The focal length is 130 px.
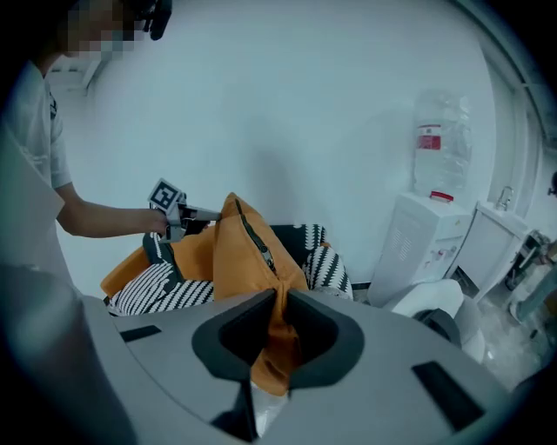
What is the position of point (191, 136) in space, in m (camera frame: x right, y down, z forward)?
(-0.498, -0.487, 0.575)

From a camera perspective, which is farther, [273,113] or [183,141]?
[183,141]

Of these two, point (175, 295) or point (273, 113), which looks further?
point (175, 295)

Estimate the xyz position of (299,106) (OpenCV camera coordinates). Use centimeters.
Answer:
(8.3, -51.8, 46.4)

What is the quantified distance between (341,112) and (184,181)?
0.951 metres

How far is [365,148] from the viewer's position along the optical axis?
50.2 cm

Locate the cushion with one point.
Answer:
(244, 252)

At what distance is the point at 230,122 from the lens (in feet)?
1.740

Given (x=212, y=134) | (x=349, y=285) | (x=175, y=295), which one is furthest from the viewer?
(x=175, y=295)

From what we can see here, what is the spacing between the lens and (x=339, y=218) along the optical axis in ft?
2.249

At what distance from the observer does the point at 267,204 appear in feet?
2.335

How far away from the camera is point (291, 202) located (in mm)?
688

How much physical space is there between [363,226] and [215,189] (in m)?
0.882

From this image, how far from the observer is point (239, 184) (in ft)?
2.229

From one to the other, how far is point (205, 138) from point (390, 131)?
0.928 meters

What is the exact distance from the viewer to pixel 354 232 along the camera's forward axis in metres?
0.707

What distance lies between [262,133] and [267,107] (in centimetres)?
12.5

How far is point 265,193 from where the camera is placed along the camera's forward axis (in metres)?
0.684
